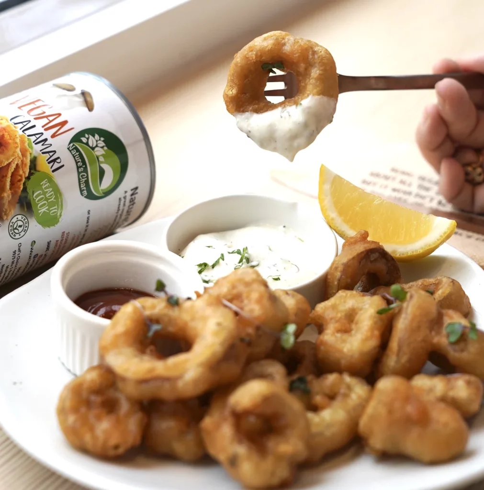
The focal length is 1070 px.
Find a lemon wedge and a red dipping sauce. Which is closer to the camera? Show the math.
Lemon wedge: at (380, 219), depth ≈ 55.8 cm
Red dipping sauce: at (108, 300), depth ≈ 48.9 cm
Comparison: 48.9 < 55.8
Answer: red dipping sauce
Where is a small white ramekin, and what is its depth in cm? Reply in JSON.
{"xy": [259, 215], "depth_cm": 56.7}
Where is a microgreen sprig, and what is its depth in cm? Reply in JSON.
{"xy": [394, 297], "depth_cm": 45.0}
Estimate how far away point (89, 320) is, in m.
0.451
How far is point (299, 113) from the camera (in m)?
0.497
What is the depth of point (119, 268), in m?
0.500
